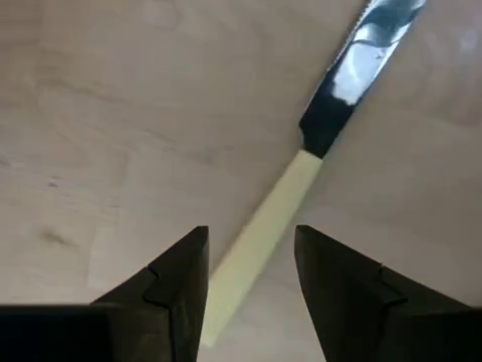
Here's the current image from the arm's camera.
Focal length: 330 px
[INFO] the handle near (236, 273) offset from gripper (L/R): left by 2 millimeters
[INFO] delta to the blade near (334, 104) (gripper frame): right by 33 millimeters, up by 41 millimeters and forward by 30 millimeters
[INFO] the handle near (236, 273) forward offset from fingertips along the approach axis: 42 millimeters
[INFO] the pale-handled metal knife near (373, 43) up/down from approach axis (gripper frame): up by 62 millimeters
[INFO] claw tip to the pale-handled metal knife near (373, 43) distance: 80 millimeters
